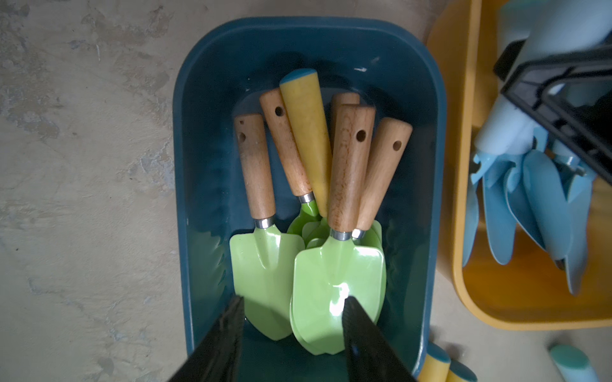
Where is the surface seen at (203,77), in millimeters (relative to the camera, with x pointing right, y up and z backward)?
(-58, 63, -134)

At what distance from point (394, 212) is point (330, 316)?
0.311 feet

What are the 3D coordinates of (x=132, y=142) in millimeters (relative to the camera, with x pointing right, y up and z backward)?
(-145, 36, -189)

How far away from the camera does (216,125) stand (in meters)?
0.17

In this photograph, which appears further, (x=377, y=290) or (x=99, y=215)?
(x=99, y=215)

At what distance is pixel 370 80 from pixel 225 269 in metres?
0.19

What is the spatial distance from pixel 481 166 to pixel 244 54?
0.604 feet

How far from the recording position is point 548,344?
22.6 centimetres

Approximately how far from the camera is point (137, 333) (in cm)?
21.2

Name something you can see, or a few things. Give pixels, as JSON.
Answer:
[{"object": "dark blue box", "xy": [185, 165]}]

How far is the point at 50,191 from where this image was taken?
19.2cm

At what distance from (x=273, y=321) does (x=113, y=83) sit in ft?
0.79

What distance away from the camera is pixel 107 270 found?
203 millimetres

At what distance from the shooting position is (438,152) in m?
0.13

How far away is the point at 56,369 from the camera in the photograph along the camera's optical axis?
0.702ft

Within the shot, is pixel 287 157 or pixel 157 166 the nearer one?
pixel 287 157

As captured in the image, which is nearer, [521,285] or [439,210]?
[439,210]

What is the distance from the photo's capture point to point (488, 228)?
0.16 metres
